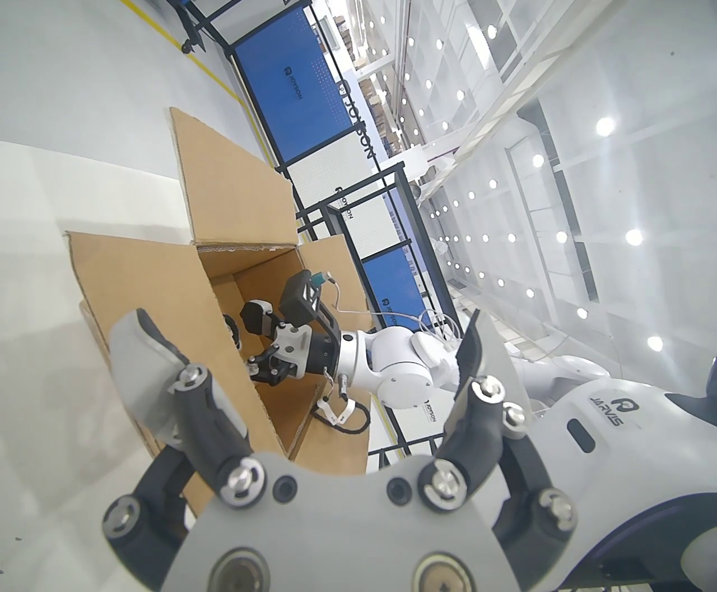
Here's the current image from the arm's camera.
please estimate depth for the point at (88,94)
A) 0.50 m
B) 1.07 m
B

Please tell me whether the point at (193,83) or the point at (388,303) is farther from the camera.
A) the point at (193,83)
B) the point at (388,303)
B

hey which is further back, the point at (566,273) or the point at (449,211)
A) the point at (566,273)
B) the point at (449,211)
B

